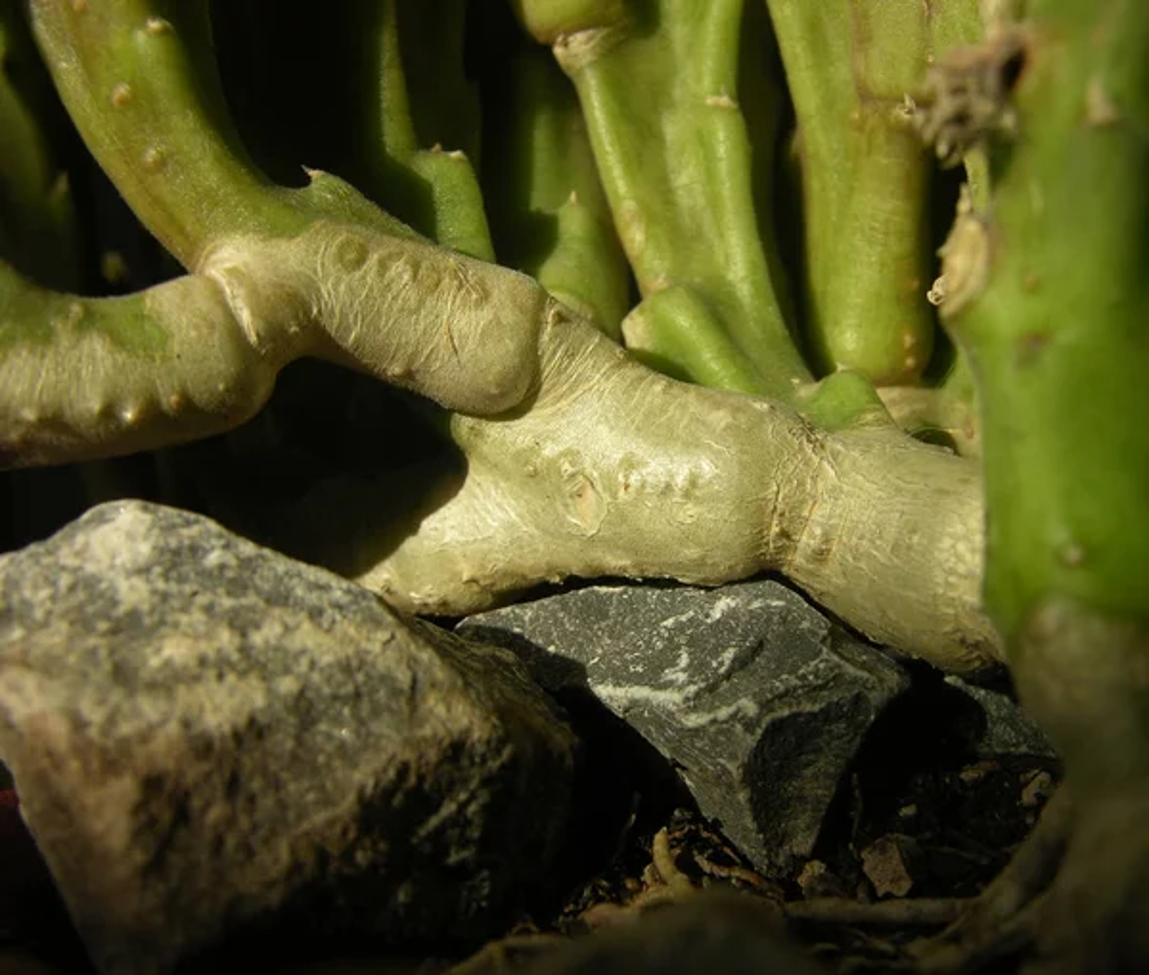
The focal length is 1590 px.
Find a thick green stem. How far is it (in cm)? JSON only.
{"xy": [552, 192], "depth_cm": 19.5}
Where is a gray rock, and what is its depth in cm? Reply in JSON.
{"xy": [717, 692], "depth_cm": 15.6}
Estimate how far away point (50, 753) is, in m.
0.132
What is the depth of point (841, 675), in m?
0.155
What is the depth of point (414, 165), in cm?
17.6
